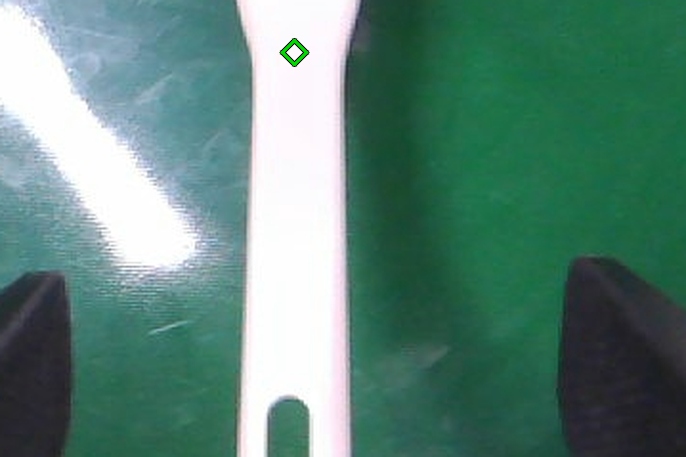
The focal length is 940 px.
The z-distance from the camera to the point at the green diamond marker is 24.4 cm.
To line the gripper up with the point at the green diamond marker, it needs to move 0.3 cm left.
